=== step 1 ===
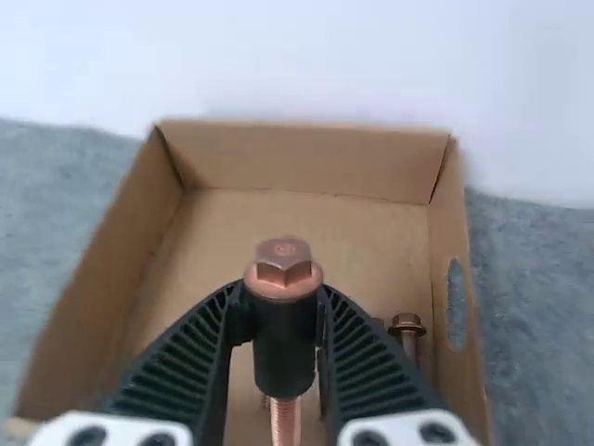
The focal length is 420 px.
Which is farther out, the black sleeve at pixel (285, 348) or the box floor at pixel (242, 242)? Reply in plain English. The box floor is farther.
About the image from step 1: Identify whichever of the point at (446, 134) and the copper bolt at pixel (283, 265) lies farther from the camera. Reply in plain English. That would be the point at (446, 134).
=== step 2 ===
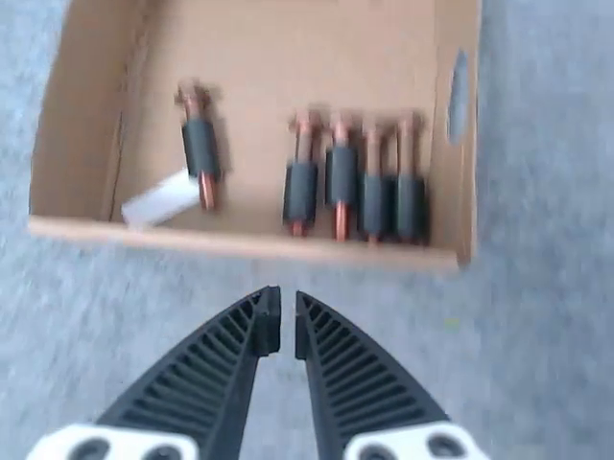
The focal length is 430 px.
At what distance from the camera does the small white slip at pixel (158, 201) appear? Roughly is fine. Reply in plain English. The depth is 25 centimetres.
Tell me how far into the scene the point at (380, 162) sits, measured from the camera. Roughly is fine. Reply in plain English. Around 24 centimetres.
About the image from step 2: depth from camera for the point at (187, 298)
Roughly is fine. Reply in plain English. Roughly 24 centimetres.
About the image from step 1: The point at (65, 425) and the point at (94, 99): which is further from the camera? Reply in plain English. The point at (94, 99).
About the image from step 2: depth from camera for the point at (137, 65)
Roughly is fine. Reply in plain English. I'd estimate 26 centimetres.
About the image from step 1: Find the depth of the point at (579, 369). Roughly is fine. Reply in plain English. Its depth is about 24 centimetres.
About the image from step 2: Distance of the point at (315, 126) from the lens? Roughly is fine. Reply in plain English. Somewhere near 25 centimetres.
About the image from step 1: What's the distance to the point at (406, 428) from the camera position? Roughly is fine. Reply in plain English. Depth: 7 centimetres.
